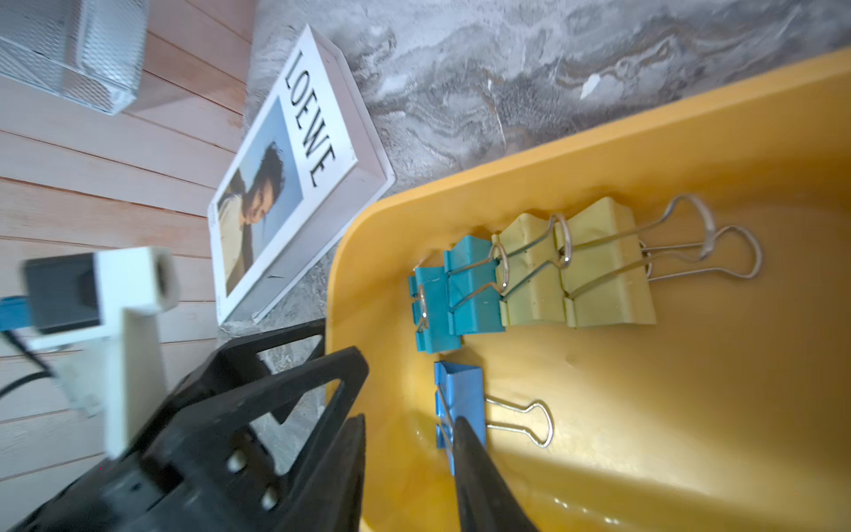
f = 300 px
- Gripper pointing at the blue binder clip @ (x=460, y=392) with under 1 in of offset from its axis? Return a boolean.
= false
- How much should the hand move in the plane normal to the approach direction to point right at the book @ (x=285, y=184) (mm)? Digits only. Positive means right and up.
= [-116, 25]
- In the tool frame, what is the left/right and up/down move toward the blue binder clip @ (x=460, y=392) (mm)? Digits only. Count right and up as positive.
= [28, -49]
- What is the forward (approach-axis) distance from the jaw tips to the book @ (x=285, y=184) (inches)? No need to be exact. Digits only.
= 8
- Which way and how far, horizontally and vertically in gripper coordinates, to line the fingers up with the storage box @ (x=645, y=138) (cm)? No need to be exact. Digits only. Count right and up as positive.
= [8, 8]
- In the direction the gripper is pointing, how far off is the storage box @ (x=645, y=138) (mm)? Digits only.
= 40
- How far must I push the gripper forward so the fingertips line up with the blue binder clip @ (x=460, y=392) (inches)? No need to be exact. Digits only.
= 2
